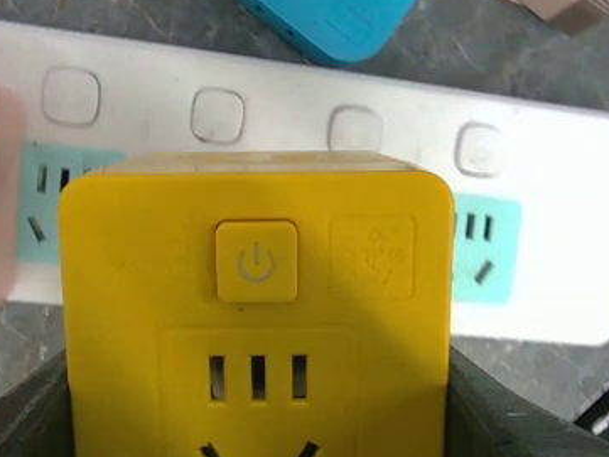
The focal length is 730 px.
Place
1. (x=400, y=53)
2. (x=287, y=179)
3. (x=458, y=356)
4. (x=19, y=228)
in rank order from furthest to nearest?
(x=400, y=53) > (x=19, y=228) > (x=458, y=356) > (x=287, y=179)

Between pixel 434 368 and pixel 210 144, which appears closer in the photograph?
pixel 434 368

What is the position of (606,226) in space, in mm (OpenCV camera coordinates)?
(100, 0, 247)

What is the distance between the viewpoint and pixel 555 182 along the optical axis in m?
0.24

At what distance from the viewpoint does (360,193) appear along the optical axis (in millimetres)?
107

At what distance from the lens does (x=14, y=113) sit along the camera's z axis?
183 millimetres

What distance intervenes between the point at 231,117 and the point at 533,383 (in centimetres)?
15.7

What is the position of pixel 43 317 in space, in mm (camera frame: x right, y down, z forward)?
(-86, 29, 235)

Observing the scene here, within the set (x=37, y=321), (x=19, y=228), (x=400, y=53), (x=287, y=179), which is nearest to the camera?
(x=287, y=179)

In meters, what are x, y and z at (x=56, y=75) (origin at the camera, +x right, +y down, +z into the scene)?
(-0.069, -0.043, 0.202)

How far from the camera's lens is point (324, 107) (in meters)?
0.22

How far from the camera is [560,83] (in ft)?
0.90

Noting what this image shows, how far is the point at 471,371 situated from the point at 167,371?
0.05 m

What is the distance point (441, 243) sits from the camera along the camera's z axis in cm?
11.0

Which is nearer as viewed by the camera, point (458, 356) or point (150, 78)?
point (458, 356)

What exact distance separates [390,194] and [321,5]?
14.2 cm

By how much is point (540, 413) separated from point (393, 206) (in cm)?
3.6

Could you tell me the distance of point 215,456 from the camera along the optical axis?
0.375 ft

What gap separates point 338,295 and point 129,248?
0.105ft

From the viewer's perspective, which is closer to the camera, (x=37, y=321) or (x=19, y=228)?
(x=19, y=228)

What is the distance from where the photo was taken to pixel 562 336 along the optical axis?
247 millimetres

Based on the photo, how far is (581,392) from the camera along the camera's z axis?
0.935 ft

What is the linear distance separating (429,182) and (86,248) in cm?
5.1
